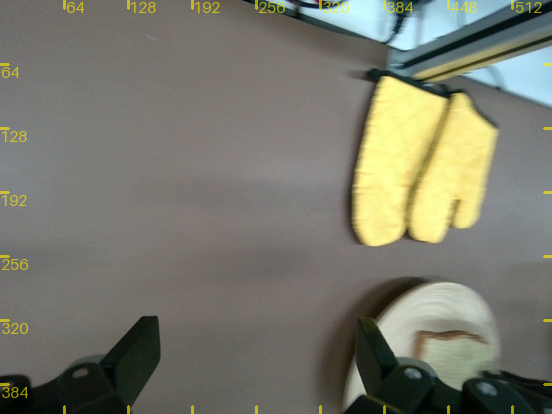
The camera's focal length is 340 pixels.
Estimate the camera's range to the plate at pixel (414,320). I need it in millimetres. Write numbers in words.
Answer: Five hundred twenty-three millimetres.
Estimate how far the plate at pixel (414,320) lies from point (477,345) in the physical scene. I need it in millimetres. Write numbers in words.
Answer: One hundred fifty-six millimetres.
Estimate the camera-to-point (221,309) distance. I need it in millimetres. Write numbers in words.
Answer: Three hundred eighty-eight millimetres.
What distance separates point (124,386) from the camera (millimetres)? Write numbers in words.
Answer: One hundred seventeen millimetres.
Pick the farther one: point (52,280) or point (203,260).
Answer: Point (203,260).
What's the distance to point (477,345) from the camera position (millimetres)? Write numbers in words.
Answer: Five hundred seventy-seven millimetres.
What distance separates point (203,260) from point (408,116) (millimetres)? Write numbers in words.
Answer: Three hundred thirty-three millimetres.
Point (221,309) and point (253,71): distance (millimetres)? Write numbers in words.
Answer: Two hundred seventy-seven millimetres.
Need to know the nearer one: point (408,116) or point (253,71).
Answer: Point (253,71).
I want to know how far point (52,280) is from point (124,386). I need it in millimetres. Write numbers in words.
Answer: Two hundred fifty-three millimetres.
